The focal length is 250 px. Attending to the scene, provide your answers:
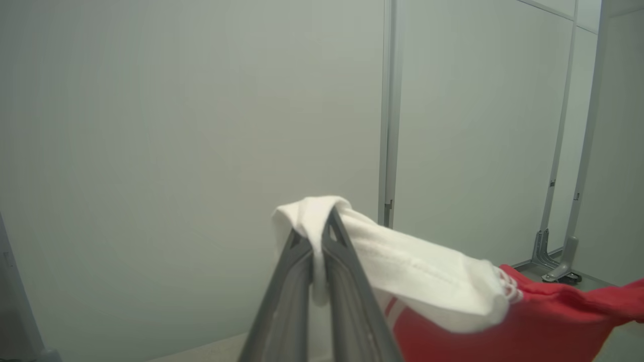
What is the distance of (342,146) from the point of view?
2.424ft

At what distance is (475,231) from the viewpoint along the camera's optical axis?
105.7 centimetres

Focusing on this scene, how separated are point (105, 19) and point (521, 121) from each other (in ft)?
4.569

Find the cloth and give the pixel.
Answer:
(322, 221)

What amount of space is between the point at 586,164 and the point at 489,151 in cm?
53.0

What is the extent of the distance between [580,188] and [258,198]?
4.719 ft

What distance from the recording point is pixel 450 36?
0.792 metres

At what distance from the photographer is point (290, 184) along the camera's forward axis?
0.699 metres

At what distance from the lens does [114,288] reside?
1.913 ft

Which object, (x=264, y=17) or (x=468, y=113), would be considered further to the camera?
(x=468, y=113)

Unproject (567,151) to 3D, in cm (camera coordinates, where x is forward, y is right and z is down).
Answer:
(114.0, 118.9, -19.7)

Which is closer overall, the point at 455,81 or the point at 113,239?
the point at 113,239

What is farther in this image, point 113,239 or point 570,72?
point 570,72

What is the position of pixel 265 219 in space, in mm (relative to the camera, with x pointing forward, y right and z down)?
(692, -154, 78)

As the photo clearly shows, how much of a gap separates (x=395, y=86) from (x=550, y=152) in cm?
96.8

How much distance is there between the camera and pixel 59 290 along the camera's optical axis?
0.538 meters

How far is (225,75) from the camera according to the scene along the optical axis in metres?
0.583

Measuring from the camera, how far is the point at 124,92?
516 millimetres
